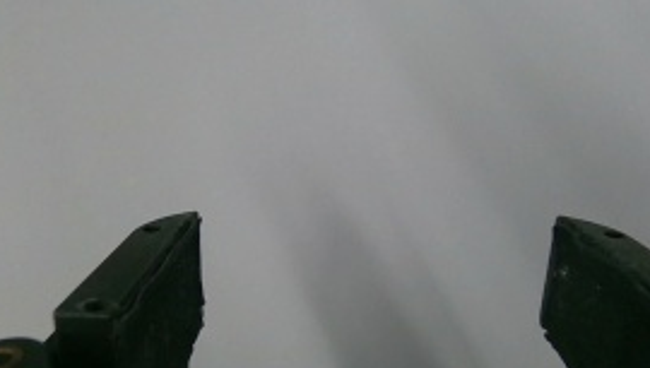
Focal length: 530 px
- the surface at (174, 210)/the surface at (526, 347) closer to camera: The surface at (526, 347)
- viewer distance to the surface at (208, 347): 15.5 cm
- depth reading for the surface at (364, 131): 16.7 cm
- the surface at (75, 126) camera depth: 18.7 cm
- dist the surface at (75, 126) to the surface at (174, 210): 5.2 cm
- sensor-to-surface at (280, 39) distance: 18.3 cm
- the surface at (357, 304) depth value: 15.2 cm
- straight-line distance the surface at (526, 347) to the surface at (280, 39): 12.5 cm
